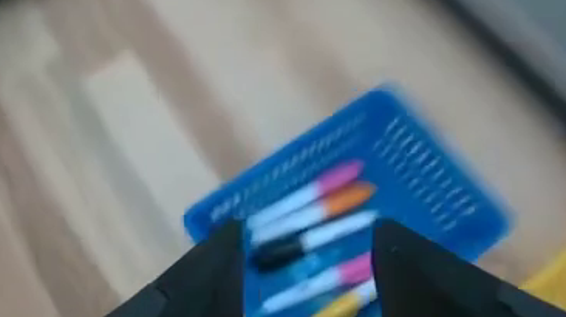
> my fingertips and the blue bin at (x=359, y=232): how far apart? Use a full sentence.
The distance from the fingertips to the blue bin at (x=359, y=232) is 22.8 cm.
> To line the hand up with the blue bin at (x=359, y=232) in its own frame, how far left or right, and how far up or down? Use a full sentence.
The sideways and vertical offset from the gripper's axis to the blue bin at (x=359, y=232) is 5.4 cm to the right and 11.0 cm down.
